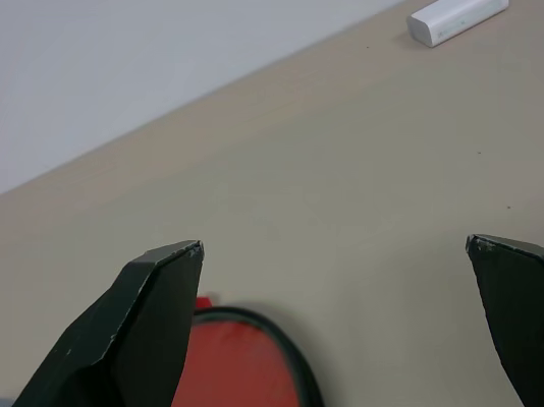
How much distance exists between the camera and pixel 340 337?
0.743 feet

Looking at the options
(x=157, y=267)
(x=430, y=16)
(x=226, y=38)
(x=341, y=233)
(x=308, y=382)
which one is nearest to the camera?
(x=157, y=267)

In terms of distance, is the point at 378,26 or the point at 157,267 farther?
the point at 378,26

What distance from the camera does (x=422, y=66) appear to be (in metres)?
0.390

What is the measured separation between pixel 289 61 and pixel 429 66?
20.9cm

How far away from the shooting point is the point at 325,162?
346 millimetres

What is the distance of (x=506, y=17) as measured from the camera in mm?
385

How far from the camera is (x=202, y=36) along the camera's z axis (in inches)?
21.29

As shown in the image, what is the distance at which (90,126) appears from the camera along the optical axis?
61.5cm

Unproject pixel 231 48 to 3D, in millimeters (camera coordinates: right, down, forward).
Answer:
(-54, -211, 552)

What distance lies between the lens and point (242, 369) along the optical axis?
22.2cm

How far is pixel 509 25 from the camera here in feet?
1.231

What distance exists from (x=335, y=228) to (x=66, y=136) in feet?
1.658

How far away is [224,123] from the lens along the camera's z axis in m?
0.489

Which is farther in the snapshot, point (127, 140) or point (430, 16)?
point (127, 140)

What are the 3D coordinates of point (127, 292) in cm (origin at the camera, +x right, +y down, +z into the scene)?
(-2.4, 1.5, 6.9)

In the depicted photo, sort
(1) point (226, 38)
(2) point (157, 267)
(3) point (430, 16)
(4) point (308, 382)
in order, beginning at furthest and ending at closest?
(1) point (226, 38) > (3) point (430, 16) > (4) point (308, 382) > (2) point (157, 267)

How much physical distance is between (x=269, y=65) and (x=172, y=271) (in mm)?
522

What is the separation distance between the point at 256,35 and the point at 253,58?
0.105ft

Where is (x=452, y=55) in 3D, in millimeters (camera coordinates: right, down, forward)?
(174, -143, 381)

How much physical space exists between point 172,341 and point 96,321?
0.020 meters

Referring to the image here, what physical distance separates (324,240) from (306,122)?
6.48 inches

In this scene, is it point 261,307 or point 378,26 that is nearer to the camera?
point 261,307
